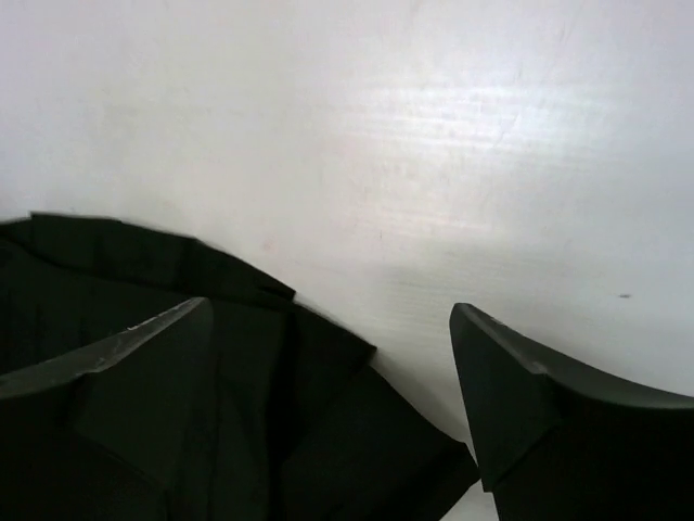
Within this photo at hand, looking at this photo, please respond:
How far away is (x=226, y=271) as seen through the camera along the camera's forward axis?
295 millimetres

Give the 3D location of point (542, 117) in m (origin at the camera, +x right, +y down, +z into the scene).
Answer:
(0.101, -0.078, 0.222)

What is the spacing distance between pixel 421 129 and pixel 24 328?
1.183 feet

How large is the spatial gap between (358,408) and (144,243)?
0.198 meters

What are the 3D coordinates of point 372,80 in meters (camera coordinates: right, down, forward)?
(0.014, -0.110, 0.253)

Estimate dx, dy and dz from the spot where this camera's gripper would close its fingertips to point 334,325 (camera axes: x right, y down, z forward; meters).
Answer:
(-0.003, 0.020, 0.119)

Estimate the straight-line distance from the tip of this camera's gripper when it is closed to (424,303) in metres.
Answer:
0.113

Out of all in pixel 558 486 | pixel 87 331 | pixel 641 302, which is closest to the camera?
pixel 558 486

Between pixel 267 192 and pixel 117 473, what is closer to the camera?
pixel 117 473

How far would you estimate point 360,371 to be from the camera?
0.852 feet

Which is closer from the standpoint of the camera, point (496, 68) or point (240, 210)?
point (496, 68)

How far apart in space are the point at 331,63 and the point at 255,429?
9.13 inches

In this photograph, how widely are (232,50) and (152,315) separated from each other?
19.3cm

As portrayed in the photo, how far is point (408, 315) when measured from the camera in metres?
0.254

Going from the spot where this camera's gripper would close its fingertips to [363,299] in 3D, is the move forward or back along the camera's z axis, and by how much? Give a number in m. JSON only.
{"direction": "forward", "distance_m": 0.114}

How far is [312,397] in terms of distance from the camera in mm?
268

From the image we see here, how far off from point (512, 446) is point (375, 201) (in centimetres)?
18.0

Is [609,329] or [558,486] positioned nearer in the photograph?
[558,486]

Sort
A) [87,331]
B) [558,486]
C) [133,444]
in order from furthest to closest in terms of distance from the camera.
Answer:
[87,331] > [133,444] > [558,486]

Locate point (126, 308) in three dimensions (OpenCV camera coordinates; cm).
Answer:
(-16.7, 3.2, 31.7)

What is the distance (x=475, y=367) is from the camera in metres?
0.122

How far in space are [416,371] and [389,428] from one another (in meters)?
0.036

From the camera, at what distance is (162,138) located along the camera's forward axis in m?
0.310

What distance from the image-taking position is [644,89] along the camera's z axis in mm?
205

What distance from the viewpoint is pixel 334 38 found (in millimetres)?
260

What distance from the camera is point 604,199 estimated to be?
0.214m

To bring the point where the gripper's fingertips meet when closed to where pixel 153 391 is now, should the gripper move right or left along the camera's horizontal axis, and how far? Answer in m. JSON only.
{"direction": "left", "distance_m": 0.044}
